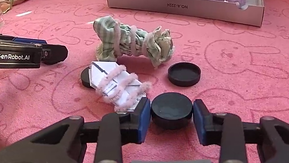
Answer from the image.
### Does the black lid at x=183, y=74 measure less than 0.7 inches from side to side? Return a boolean.
False

